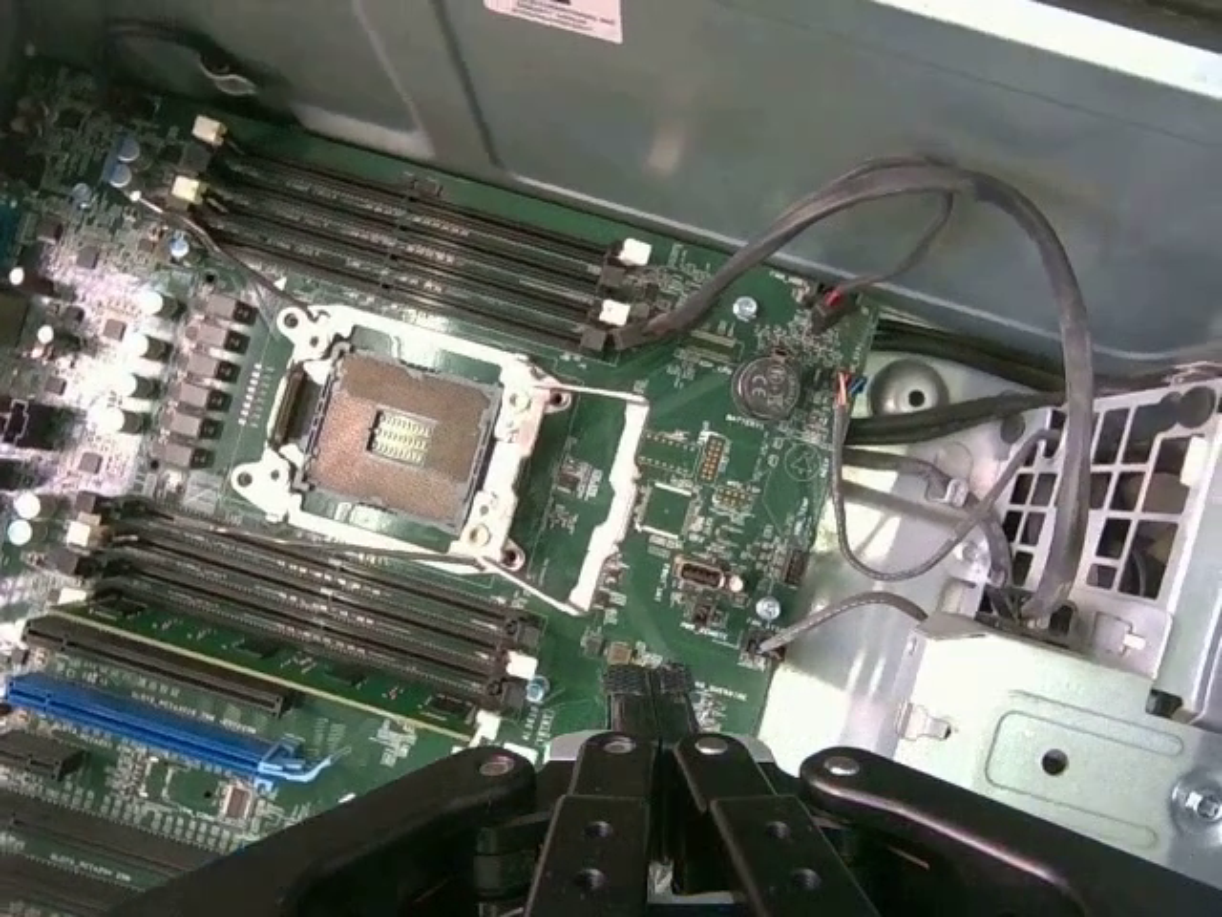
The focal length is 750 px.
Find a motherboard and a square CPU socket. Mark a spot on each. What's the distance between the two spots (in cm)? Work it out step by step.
Motherboard: at (350, 495), depth: about 25.2 cm
Square CPU socket: at (405, 430), depth: about 25.3 cm
Offset across the image: about 2.9 cm
Depth offset = 25.3 - 25.2 = 0.1 cm
Straight-line distance = sqrt(offset across the image^2 + depth offset^2) = sqrt(2.9^2 + 0.1^2) = 2.9 cm
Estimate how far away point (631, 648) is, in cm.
25.2
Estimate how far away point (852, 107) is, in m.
0.153
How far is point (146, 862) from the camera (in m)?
0.251
